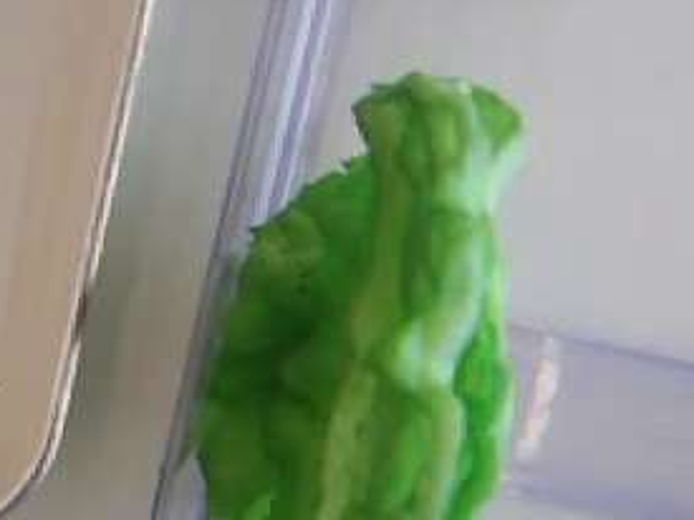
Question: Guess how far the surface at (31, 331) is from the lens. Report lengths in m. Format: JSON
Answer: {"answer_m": 0.237}

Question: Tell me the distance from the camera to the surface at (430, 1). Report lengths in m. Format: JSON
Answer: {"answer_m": 0.235}

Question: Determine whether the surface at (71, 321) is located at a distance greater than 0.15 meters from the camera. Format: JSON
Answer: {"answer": true}

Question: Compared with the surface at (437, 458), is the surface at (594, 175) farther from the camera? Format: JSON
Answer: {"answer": true}

